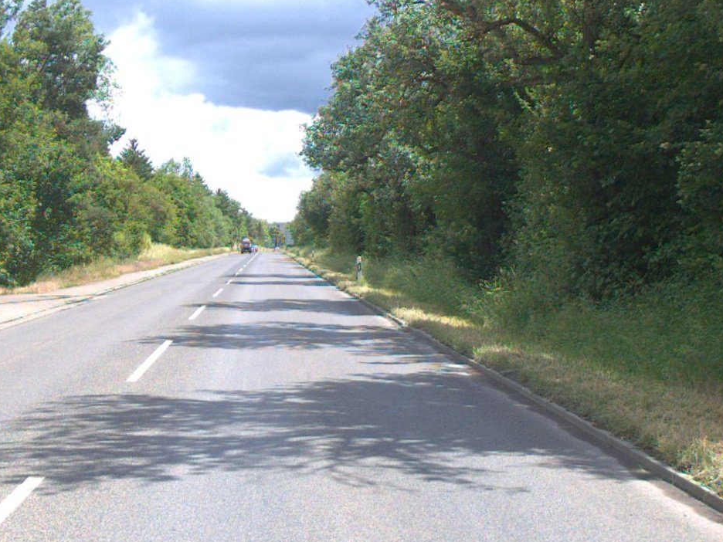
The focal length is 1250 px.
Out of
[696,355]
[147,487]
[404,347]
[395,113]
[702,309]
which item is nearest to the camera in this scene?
[147,487]

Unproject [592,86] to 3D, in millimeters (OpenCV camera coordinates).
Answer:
(3701, -2822, 20206)

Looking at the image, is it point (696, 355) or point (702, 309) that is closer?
point (696, 355)

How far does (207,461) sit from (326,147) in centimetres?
5498

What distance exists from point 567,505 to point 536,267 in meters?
19.6

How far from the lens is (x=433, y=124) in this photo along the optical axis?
3289 cm

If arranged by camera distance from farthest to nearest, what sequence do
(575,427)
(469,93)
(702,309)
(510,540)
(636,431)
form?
(469,93)
(702,309)
(575,427)
(636,431)
(510,540)

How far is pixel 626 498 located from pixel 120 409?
5.51 m

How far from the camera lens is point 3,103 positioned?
148 feet

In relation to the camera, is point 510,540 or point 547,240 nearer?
point 510,540

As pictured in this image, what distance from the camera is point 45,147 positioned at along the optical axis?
148 ft

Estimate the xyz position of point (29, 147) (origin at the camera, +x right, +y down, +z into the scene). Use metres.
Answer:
(-12.36, -4.39, 45.81)

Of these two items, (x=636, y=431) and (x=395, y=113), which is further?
(x=395, y=113)

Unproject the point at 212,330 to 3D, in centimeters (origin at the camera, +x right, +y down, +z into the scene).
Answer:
(-272, 104, 2258)

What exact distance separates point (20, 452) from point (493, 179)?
2346 centimetres

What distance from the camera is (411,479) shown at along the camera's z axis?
8.27 meters

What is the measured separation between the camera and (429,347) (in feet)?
63.9

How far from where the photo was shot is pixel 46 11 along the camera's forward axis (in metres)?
55.9

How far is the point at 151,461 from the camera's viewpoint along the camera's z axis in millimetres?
8917

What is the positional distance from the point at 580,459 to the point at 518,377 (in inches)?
201

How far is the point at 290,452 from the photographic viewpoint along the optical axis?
9.23 metres

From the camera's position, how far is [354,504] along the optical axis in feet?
24.2

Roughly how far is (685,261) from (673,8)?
8.43m
